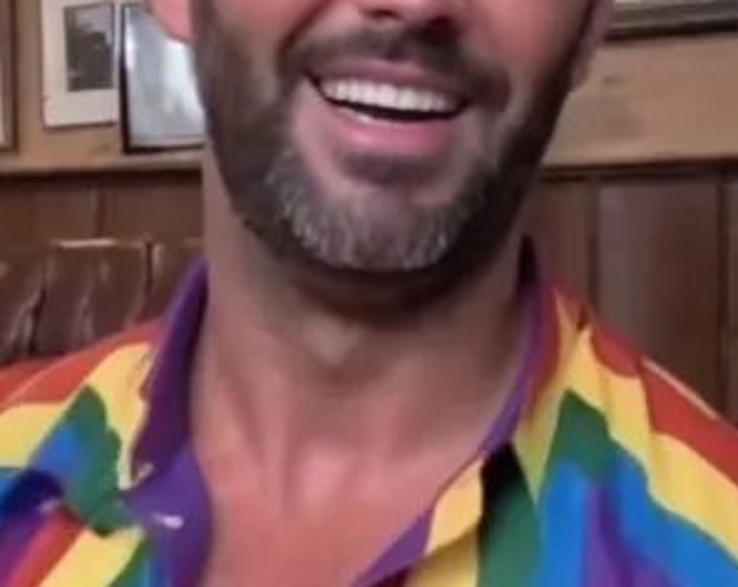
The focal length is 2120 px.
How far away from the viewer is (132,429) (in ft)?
4.46

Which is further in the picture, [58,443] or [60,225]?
[60,225]

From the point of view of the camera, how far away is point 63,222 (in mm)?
3494

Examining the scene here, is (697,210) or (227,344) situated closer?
(227,344)

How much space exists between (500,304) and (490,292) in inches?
0.6

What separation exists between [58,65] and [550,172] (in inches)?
43.2

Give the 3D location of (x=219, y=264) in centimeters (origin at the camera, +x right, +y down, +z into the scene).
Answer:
(-10, -2, 142)

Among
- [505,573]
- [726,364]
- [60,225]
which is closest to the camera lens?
[505,573]

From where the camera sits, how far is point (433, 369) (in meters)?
1.35

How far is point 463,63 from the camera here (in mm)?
1291

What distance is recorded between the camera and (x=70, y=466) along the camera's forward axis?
4.34ft

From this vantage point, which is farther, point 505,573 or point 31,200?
point 31,200

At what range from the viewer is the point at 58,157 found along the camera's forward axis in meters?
3.45

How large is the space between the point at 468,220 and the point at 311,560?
23cm

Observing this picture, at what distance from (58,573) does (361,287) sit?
0.26 metres

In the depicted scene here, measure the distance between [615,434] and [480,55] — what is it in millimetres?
243

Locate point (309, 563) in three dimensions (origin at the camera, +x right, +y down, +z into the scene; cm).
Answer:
(-4, 17, 130)

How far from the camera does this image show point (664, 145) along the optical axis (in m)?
2.49

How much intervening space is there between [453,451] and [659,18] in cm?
122

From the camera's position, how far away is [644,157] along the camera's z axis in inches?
98.8

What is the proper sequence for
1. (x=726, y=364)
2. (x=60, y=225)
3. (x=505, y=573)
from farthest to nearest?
(x=60, y=225) → (x=726, y=364) → (x=505, y=573)

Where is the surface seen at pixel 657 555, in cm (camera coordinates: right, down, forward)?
(16, 15, 121)

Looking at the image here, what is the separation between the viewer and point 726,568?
1.20 metres
